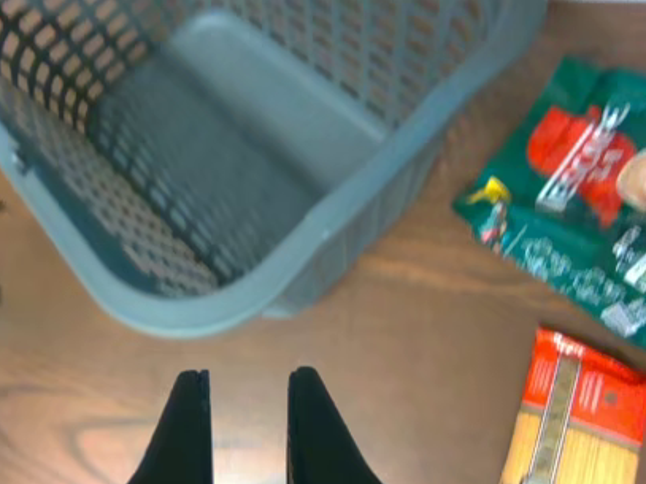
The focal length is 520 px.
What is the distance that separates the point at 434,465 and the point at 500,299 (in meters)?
0.161

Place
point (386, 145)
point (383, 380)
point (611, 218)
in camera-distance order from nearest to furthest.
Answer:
point (386, 145)
point (611, 218)
point (383, 380)

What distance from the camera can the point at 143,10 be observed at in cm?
55.5

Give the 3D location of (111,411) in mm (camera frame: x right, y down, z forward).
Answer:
(-216, 174, 507)

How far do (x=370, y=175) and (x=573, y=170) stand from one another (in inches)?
11.23

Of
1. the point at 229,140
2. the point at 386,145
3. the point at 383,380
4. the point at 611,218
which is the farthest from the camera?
the point at 229,140

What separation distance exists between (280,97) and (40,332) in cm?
37.4

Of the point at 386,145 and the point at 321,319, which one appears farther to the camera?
the point at 321,319

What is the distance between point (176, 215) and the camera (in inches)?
20.91

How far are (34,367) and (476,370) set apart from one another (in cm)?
45.4

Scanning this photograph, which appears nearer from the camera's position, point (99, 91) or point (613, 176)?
point (613, 176)

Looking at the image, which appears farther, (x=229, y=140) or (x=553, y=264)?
(x=229, y=140)

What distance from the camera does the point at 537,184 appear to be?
490mm

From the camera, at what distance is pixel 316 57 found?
1.792 feet

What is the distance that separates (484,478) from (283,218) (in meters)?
0.289

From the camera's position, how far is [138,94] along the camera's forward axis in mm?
583

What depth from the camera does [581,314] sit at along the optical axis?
0.492 meters

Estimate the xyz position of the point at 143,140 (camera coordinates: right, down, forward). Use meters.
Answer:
(-0.205, -0.116, 0.564)

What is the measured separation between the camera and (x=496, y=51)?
0.294m

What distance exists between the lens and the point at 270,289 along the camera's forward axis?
0.264 meters

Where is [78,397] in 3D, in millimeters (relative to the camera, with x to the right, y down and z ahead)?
(-256, 163, 515)

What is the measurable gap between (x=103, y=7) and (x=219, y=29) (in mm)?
134

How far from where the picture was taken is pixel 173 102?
22.66 inches
